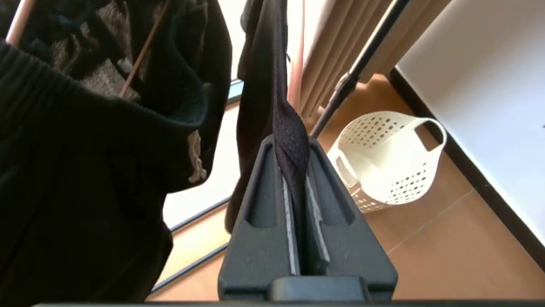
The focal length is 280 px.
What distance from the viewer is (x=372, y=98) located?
5.486ft

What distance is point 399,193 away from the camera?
1.229 m

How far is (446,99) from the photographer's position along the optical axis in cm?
151.8

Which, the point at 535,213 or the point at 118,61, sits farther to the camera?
the point at 535,213

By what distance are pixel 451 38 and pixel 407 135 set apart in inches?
22.72

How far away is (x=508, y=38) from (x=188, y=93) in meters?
1.482

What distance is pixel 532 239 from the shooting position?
1342mm

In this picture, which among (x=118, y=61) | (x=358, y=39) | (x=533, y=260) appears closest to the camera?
(x=118, y=61)

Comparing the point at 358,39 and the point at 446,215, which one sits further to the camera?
the point at 446,215

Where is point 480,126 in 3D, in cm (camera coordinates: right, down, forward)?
(104.5, -13.8, 141.0)

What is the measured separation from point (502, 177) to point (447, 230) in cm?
38.4

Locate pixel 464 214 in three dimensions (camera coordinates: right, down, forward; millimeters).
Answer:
(977, 309, 1423)

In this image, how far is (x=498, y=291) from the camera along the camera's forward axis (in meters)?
1.267

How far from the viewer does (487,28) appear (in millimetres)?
1231

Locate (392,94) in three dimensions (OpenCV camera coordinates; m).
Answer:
(0.727, -0.358, 1.712)

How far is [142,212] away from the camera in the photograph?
261 mm

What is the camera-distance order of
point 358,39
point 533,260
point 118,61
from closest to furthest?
1. point 118,61
2. point 358,39
3. point 533,260

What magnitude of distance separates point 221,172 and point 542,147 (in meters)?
1.415

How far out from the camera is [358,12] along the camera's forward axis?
0.891 meters

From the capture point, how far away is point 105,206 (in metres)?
0.215

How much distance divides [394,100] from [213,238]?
129.8 cm

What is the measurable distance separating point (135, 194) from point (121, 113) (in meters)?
0.085
